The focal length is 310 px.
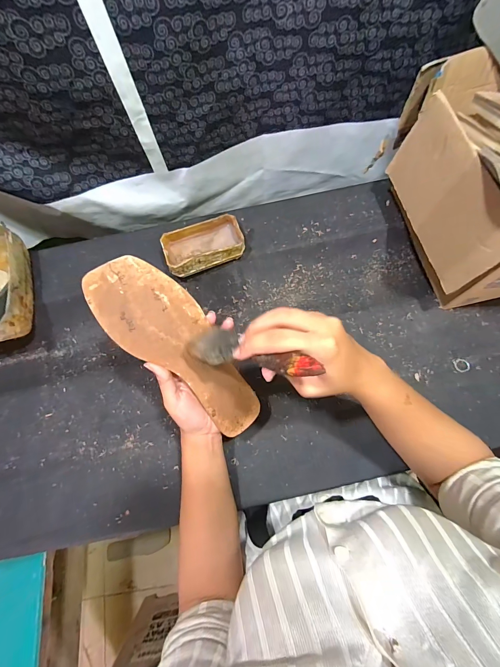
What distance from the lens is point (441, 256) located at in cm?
41.7

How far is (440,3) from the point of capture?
1.542ft

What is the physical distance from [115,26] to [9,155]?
0.295 m

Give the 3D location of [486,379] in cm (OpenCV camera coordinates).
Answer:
(34.4, 6.7, 44.5)

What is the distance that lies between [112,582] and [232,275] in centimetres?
124.1

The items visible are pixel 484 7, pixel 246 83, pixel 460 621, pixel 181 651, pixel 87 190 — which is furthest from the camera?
pixel 87 190

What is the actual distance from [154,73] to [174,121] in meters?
0.079

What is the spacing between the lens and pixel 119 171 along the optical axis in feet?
2.031

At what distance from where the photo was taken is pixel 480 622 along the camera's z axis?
184 millimetres

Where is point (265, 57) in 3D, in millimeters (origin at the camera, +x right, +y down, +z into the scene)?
(27, -459, 510)

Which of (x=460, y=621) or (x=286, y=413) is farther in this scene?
(x=286, y=413)

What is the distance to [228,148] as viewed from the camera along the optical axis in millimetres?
645

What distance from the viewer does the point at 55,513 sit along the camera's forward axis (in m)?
0.417

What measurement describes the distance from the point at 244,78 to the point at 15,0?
31.9 cm

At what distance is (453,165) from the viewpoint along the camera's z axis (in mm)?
374

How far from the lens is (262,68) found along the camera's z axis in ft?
1.722

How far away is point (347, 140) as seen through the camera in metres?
0.694

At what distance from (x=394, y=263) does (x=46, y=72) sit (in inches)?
23.83

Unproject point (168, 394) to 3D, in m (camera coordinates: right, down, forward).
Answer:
(-0.090, 0.067, 0.339)

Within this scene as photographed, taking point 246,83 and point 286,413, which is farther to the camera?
point 246,83

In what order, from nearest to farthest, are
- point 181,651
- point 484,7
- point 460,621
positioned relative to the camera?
point 460,621 → point 181,651 → point 484,7

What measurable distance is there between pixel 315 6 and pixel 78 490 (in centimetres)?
78.3
